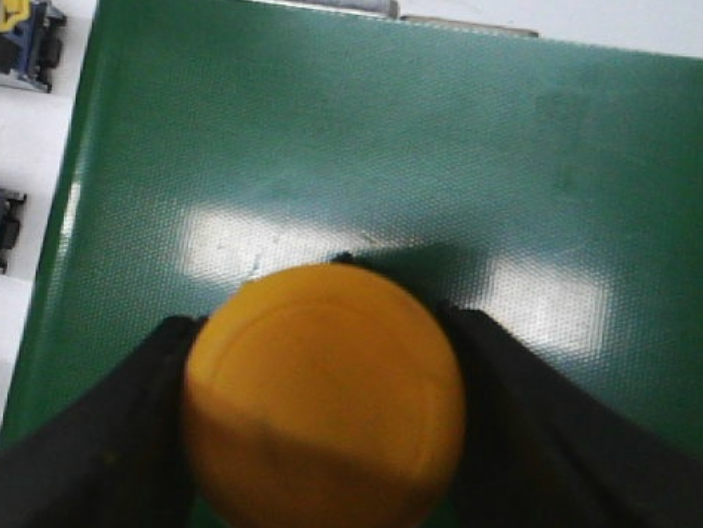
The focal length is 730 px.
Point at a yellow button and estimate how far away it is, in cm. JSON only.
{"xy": [325, 405], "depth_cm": 9.5}
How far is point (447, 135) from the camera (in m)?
0.169
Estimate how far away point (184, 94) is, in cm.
17.9
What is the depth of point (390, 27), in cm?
17.3
